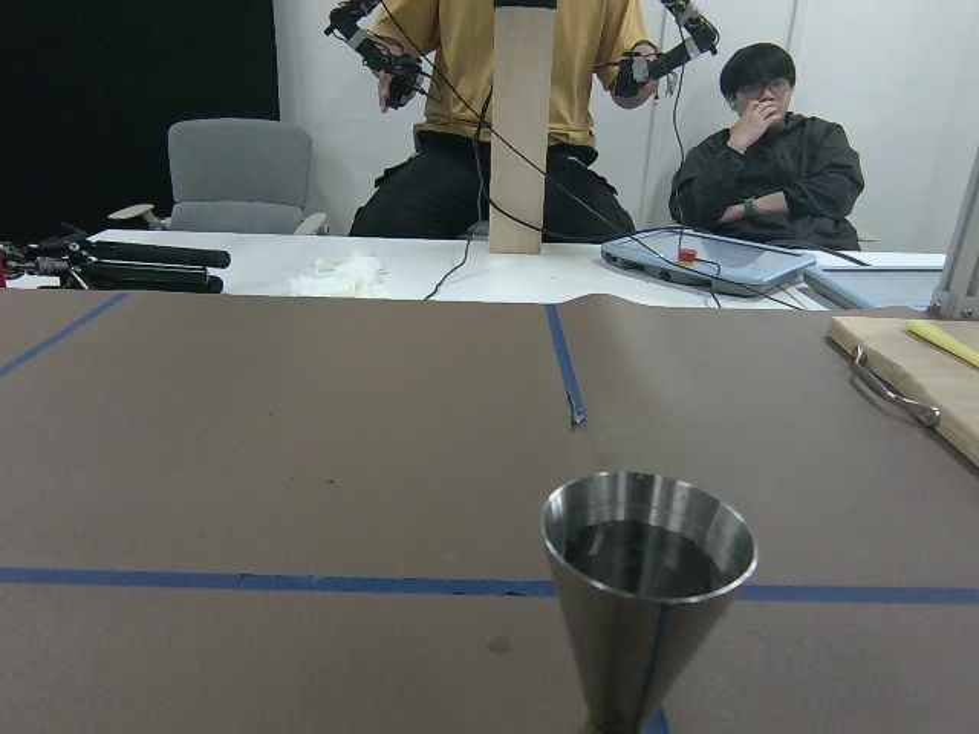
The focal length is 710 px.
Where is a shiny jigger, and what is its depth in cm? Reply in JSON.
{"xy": [650, 557], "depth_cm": 17.5}
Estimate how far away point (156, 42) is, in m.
2.115
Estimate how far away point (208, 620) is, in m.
0.289
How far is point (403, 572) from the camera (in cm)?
31.9
